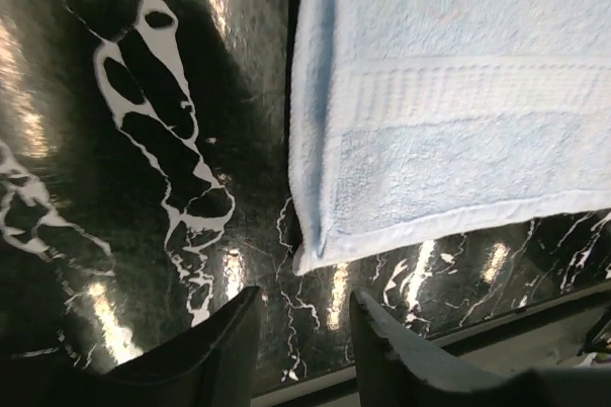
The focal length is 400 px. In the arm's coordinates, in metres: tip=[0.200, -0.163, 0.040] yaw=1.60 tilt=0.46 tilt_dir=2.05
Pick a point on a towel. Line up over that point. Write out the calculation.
Towel: pixel (448, 116)
Spot straight below the gripper: (274, 247)
Error right in the image ≈ 0.073 m
Error up in the image ≈ 0.052 m
Image right, in the arm's axes = (cos(yaw), sin(yaw)) = (cos(1.60), sin(1.60)) = (-0.029, 1.000)
Image up, in the arm's axes = (-sin(yaw), cos(yaw)) = (-1.000, -0.029)
Move = error right × image right + error up × image up = 0.073 × (-0.029, 1.000) + 0.052 × (-1.000, -0.029) = (-0.054, 0.071) m
Target = tip + move = (0.200, -0.163) + (-0.054, 0.071) = (0.146, -0.092) m
Distance to move = √((-0.054)² + 0.071²) = 0.089 m
Lined up already (within 0.02 m)? 0.089 ≥ 0.02, so no
